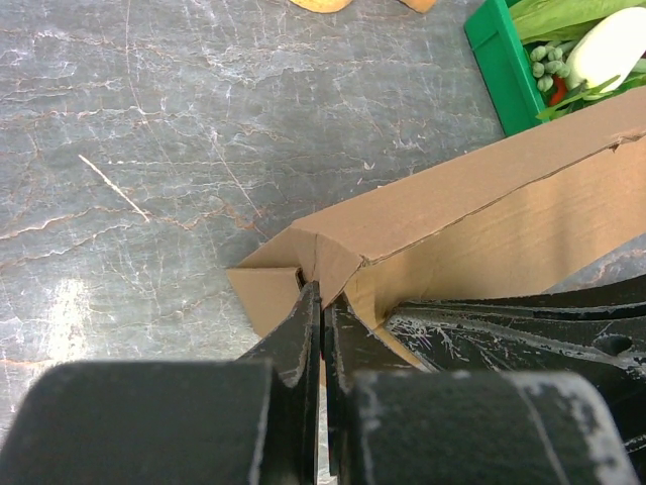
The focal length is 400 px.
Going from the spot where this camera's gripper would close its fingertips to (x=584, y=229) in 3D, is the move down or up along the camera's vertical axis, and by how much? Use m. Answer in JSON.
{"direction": "up", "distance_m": 0.027}

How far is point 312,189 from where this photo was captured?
0.362m

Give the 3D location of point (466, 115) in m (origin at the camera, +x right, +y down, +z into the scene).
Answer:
(0.153, -0.142, 0.438)

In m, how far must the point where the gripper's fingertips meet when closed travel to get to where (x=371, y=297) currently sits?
0.035

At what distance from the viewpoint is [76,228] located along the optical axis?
29.0 centimetres

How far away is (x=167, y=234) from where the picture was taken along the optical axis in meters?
0.313

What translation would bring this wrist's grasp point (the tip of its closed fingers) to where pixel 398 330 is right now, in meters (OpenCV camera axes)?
(0.031, 0.017, 0.018)

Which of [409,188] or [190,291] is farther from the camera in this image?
[190,291]

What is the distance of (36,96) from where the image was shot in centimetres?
29.0

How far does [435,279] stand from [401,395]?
0.164m

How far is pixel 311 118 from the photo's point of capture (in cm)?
36.9

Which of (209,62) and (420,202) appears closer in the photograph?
(420,202)

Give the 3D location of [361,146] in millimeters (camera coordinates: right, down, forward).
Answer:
(32, -95, 385)

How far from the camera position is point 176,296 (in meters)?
0.311

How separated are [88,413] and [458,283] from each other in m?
0.184

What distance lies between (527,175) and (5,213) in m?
0.330

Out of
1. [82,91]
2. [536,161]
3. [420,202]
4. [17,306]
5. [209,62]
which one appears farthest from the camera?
[209,62]

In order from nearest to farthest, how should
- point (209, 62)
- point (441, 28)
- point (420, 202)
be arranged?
point (420, 202) → point (209, 62) → point (441, 28)

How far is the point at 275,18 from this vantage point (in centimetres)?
36.5

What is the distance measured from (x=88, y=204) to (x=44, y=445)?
1.026ft

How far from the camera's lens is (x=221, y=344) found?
0.320 m

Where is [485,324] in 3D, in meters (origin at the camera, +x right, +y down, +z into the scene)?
(0.057, 0.030, 0.143)

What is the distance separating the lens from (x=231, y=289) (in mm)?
327

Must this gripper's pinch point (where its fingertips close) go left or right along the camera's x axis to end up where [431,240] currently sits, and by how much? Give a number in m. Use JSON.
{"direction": "right", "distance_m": 0.050}

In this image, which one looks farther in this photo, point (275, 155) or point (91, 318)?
point (275, 155)

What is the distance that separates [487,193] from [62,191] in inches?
11.54

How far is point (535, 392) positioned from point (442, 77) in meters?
0.456
